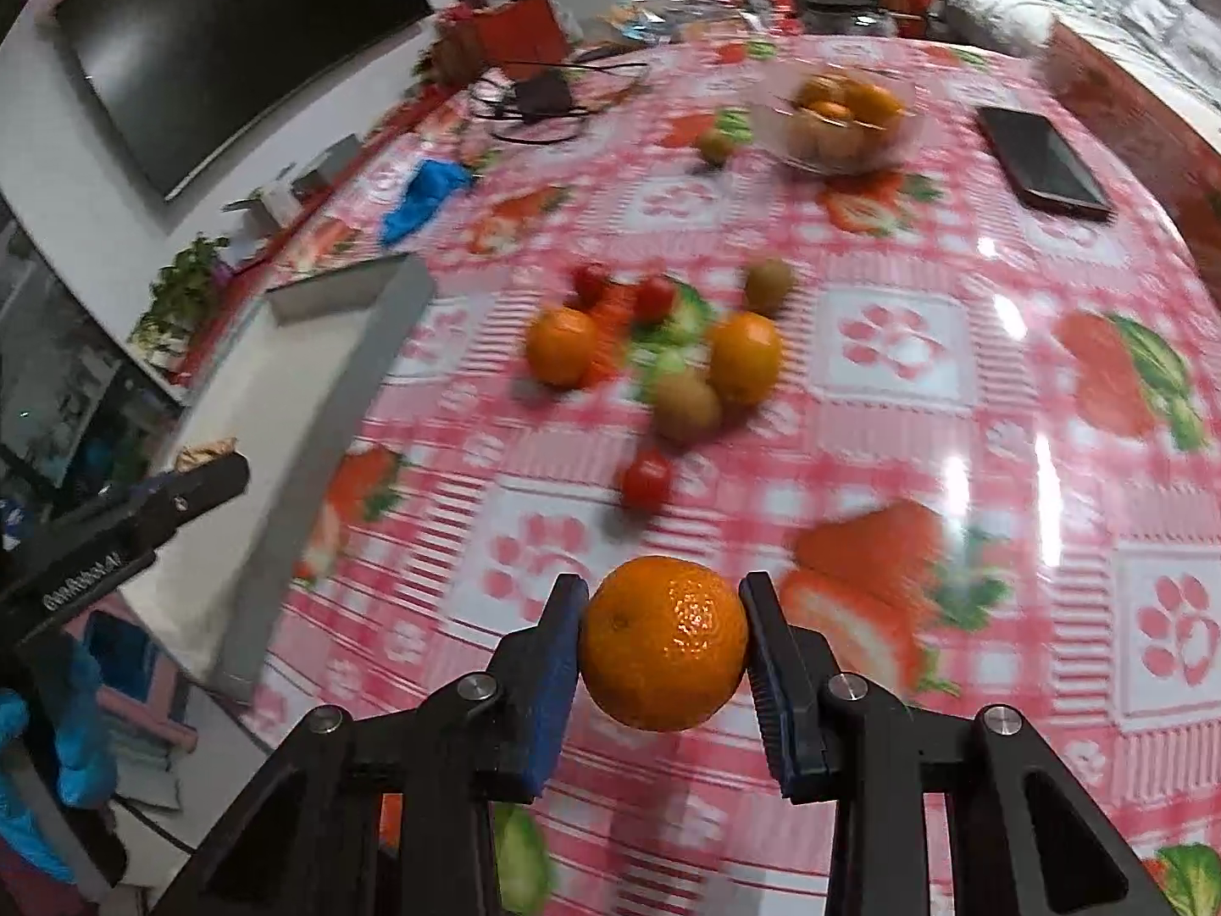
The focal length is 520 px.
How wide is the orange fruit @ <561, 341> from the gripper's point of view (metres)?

Around 0.031 metres

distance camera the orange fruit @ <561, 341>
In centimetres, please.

Around 21.8 centimetres

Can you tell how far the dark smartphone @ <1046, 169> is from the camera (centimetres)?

Around 24.5 centimetres

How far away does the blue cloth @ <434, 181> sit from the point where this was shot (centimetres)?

Around 39.1 centimetres

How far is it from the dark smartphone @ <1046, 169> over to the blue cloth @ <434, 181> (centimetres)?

Around 49.0 centimetres

